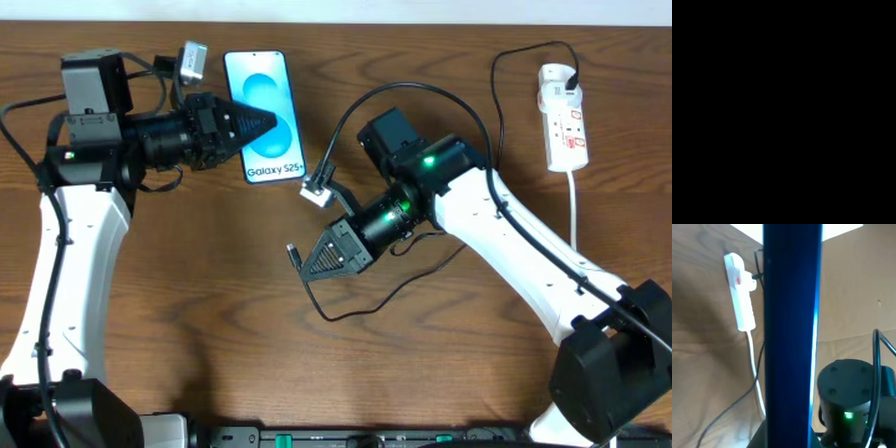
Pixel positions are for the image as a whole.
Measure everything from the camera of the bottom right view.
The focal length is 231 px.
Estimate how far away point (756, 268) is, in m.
0.78
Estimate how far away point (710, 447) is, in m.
0.46
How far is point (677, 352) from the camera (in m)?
0.42
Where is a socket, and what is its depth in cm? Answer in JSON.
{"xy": [738, 291], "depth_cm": 60.3}
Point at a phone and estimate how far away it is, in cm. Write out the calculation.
Pixel: (793, 330)
Edges: (765, 351), (815, 351)
Apparent span = 815 - 765 = 50 px
Actual span ≈ 1.2 cm
Depth = focal length × actual span / apparent span = 231 × 1.2 / 50 = 5.5 cm
